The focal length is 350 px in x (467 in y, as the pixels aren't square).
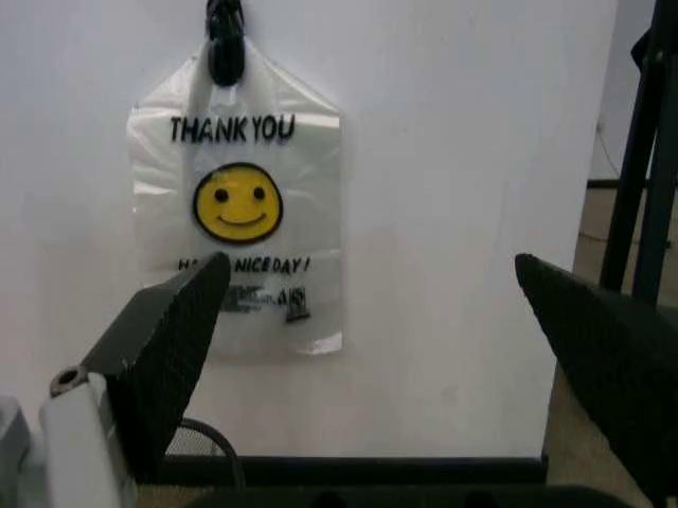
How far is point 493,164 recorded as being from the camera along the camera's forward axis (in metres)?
0.496

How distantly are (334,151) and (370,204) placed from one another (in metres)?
0.081

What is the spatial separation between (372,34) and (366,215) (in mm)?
186

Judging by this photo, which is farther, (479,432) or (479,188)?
(479,432)

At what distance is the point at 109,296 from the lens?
1.835 feet

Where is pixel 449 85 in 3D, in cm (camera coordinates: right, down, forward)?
(15.8, -17.8, 47.0)

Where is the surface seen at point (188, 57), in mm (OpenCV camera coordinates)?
(-201, -205, 466)

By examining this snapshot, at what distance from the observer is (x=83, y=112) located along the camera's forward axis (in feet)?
1.605

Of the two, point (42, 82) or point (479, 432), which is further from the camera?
point (479, 432)

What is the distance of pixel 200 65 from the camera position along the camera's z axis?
45.7 cm

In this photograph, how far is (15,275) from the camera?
21.91 inches

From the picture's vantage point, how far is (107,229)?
0.531 m

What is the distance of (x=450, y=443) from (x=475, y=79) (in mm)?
460

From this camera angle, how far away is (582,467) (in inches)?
25.65

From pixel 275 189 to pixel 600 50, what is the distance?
465mm

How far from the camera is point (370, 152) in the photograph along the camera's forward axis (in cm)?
49.4

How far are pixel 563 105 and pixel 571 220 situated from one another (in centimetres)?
13.0

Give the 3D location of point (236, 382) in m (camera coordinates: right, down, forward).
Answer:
(-0.170, 0.163, 0.593)

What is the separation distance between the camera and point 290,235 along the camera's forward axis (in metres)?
0.505

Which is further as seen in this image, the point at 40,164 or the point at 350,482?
the point at 350,482

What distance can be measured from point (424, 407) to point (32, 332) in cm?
68.3
